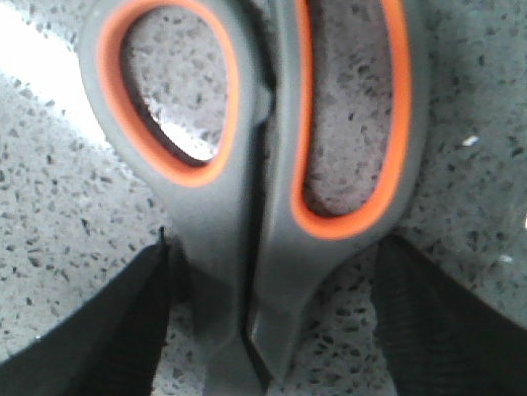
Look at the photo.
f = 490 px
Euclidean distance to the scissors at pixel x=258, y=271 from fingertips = 0.2 inches
